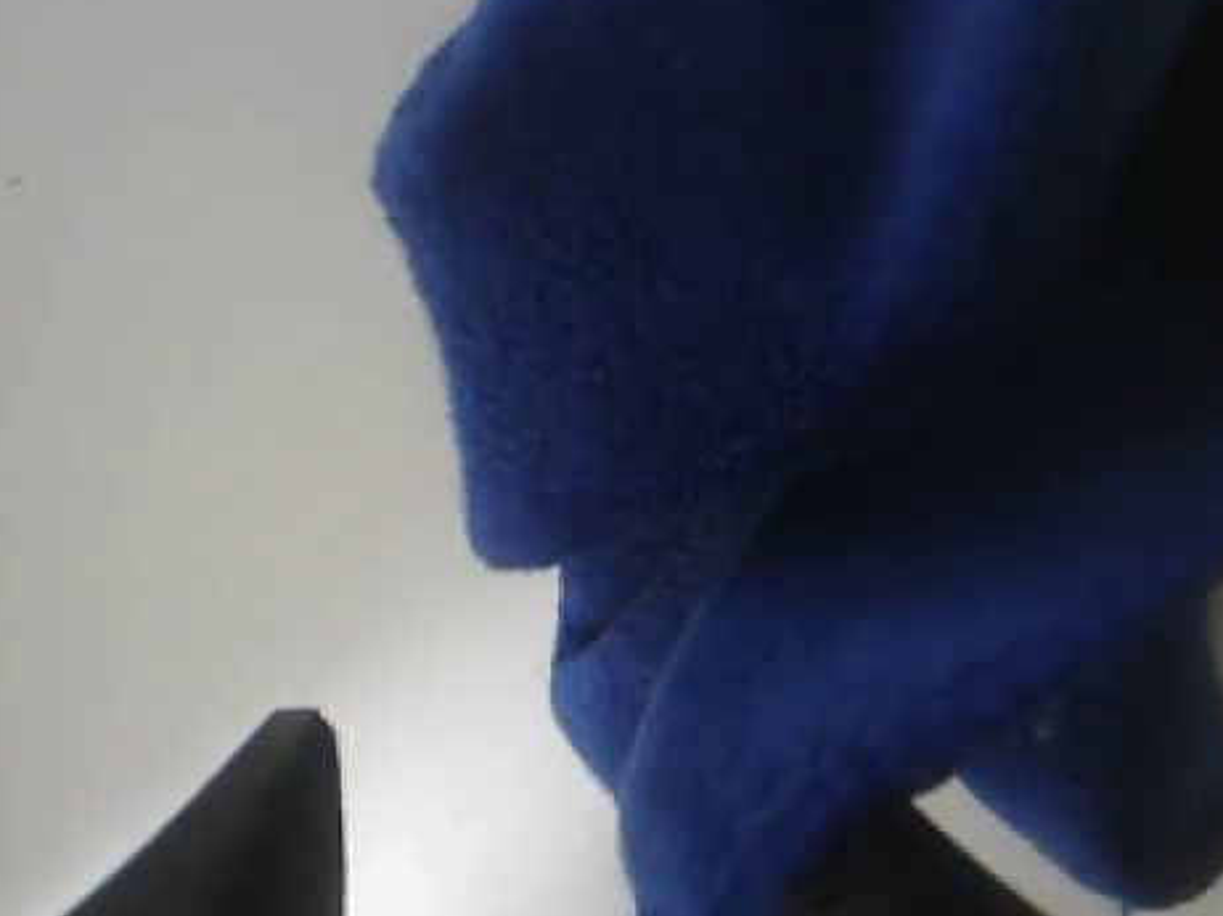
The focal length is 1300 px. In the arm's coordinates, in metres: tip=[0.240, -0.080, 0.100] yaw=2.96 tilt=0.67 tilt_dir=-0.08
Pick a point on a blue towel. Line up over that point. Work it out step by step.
Blue towel: at (885, 236)
Spot straight below the gripper: (904, 503)
Offset right in the picture ~ 0.016 m
Offset up in the picture ~ 0.051 m
Picture right, in the arm's axes = (cos(yaw), sin(yaw)) = (cos(2.96), sin(2.96)) = (-0.984, 0.181)
Picture up, in the arm's axes = (-sin(yaw), cos(yaw)) = (-0.181, -0.984)
Move = offset right * picture right + offset up * picture up = 0.016 * (-0.984, 0.181) + 0.051 * (-0.181, -0.984) = (-0.025, -0.047) m
Target = tip + move = (0.240, -0.080) + (-0.025, -0.047) = (0.215, -0.127) m
Length of the move = sqrt((-0.025)**2 + (-0.047)**2) = 0.053 m
Lined up to begin with (within 0.02 m)? 0.053 >= 0.02, so no
